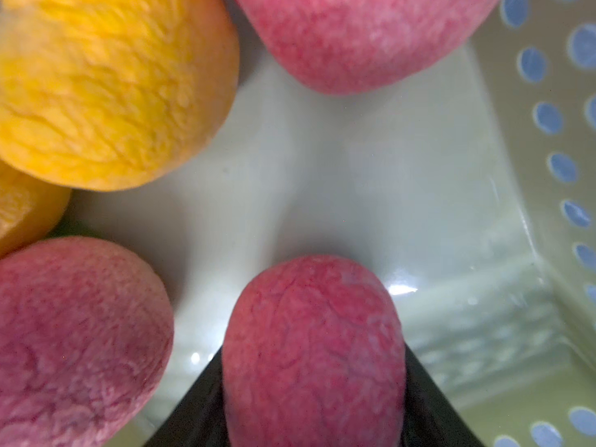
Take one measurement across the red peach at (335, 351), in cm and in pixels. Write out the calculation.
Actual size ≈ 5.0 cm
Opposite edges: (222, 351), (404, 351)
Size in pixels = 404 − 222 = 182 px
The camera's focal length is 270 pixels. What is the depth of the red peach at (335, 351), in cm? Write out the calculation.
Depth = focal length × actual size ÷ size in pixels = 270 × 5.0 ÷ 182 = 7.4 cm
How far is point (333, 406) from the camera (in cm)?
6.2
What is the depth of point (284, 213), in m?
0.105
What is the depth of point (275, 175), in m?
0.102
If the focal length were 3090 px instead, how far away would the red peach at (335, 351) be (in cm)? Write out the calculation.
Depth = focal length × actual size ÷ size in pixels = 3090 × 5.0 ÷ 182 = 84.9 cm
